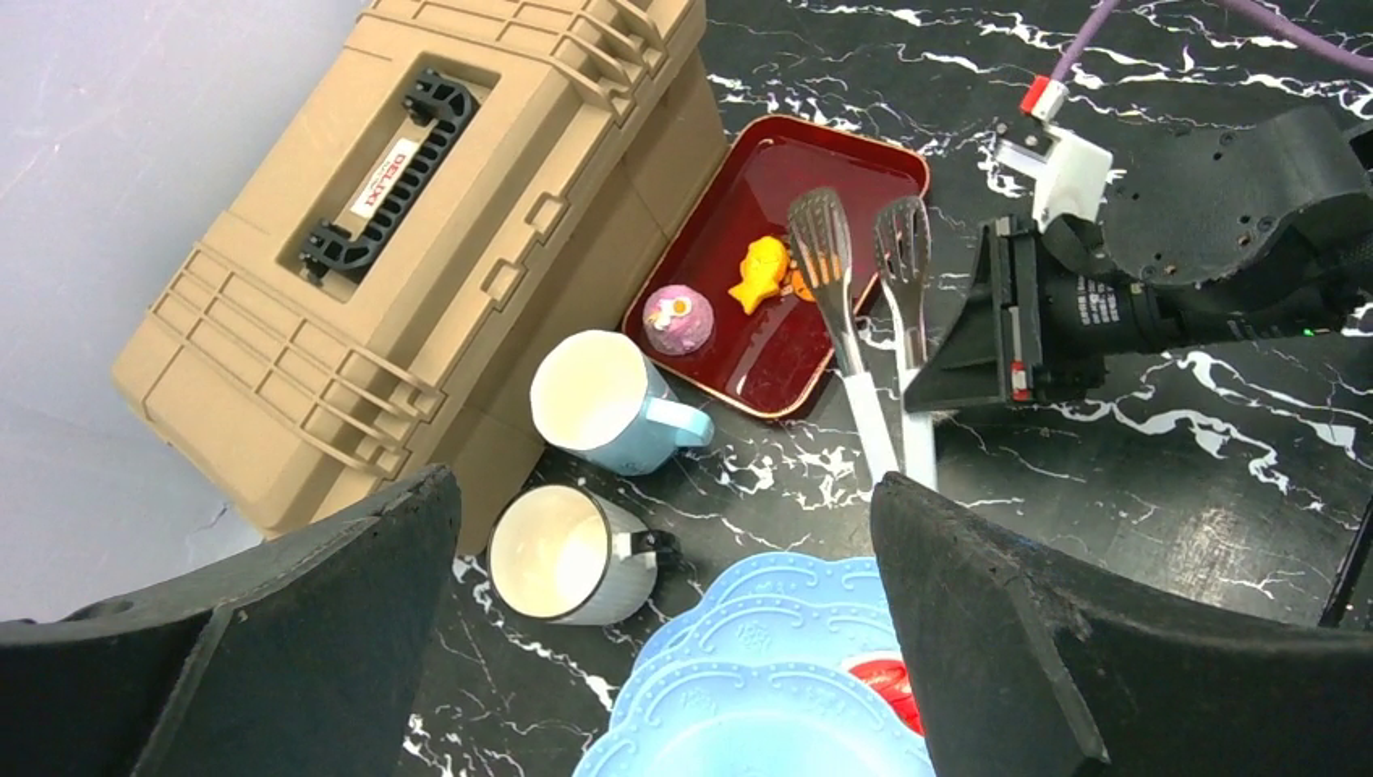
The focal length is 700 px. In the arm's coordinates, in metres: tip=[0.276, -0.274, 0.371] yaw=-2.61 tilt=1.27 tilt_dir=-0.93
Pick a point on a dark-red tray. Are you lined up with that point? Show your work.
Dark-red tray: at (760, 363)
Where the gripper would land, going straight down: (834, 607)
Offset right in the image ≈ -0.042 m
Offset up in the image ≈ 0.180 m
Image right, in the arm's axes = (cos(yaw), sin(yaw)) = (cos(-2.61), sin(-2.61)) = (-0.862, -0.507)
Image up, in the arm's axes = (-sin(yaw), cos(yaw)) = (0.507, -0.862)
Move = offset right · image right + offset up · image up = -0.042 · (-0.862, -0.507) + 0.180 · (0.507, -0.862) = (0.127, -0.134) m
Target = tip + move = (0.276, -0.274) + (0.127, -0.134) = (0.403, -0.408) m
Length of the move = √(0.127² + (-0.134)²) = 0.185 m
Lined up (within 0.02 m)? 0.185 ≥ 0.02, so no
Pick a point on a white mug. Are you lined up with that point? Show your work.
White mug: at (573, 554)
Where the gripper would land, going straight down: (834, 607)
Offset right in the image ≈ -0.150 m
Offset up in the image ≈ 0.028 m
Image right, in the arm's axes = (cos(yaw), sin(yaw)) = (cos(-2.61), sin(-2.61)) = (-0.862, -0.507)
Image up, in the arm's axes = (-sin(yaw), cos(yaw)) = (0.507, -0.862)
Move = offset right · image right + offset up · image up = -0.150 · (-0.862, -0.507) + 0.028 · (0.507, -0.862) = (0.143, 0.052) m
Target = tip + move = (0.276, -0.274) + (0.143, 0.052) = (0.419, -0.222) m
Length of the move = √(0.143² + 0.052²) = 0.152 m
Lined up (within 0.02 m)? 0.152 ≥ 0.02, so no
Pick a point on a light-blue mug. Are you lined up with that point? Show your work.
Light-blue mug: at (612, 416)
Where the gripper would land, going straight down: (834, 607)
Offset right in the image ≈ -0.118 m
Offset up in the image ≈ 0.110 m
Image right, in the arm's axes = (cos(yaw), sin(yaw)) = (cos(-2.61), sin(-2.61)) = (-0.862, -0.507)
Image up, in the arm's axes = (-sin(yaw), cos(yaw)) = (0.507, -0.862)
Move = offset right · image right + offset up · image up = -0.118 · (-0.862, -0.507) + 0.110 · (0.507, -0.862) = (0.157, -0.035) m
Target = tip + move = (0.276, -0.274) + (0.157, -0.035) = (0.433, -0.309) m
Length of the move = √(0.157² + (-0.035)²) = 0.161 m
Lined up (within 0.02 m)? 0.161 ≥ 0.02, so no
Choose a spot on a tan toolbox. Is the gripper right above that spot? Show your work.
Tan toolbox: at (450, 222)
Where the gripper would land, going straight down: (834, 607)
Offset right in the image ≈ -0.178 m
Offset up in the image ≈ 0.197 m
Image right, in the arm's axes = (cos(yaw), sin(yaw)) = (cos(-2.61), sin(-2.61)) = (-0.862, -0.507)
Image up, in the arm's axes = (-sin(yaw), cos(yaw)) = (0.507, -0.862)
Move = offset right · image right + offset up · image up = -0.178 · (-0.862, -0.507) + 0.197 · (0.507, -0.862) = (0.253, -0.080) m
Target = tip + move = (0.276, -0.274) + (0.253, -0.080) = (0.529, -0.354) m
Length of the move = √(0.253² + (-0.080)²) = 0.265 m
Lined up (within 0.02 m)? 0.265 ≥ 0.02, so no
